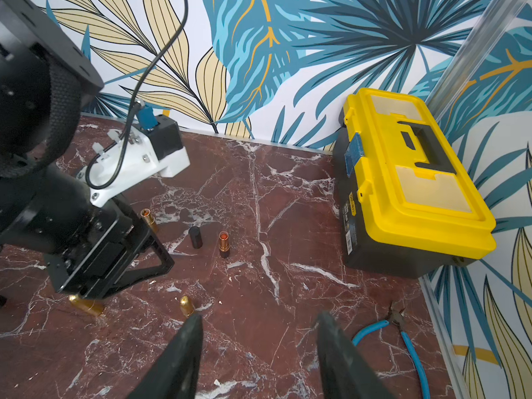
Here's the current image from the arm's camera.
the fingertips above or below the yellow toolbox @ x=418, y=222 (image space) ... Below.
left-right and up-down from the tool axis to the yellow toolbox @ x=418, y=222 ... 21.6 cm right, 8.0 cm down.
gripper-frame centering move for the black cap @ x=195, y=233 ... 11.5 cm left, 15.2 cm down.
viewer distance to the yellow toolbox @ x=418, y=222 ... 30.7 cm.
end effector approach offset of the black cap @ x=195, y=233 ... 27.2 cm.
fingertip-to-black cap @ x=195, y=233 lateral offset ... 11.5 cm left.
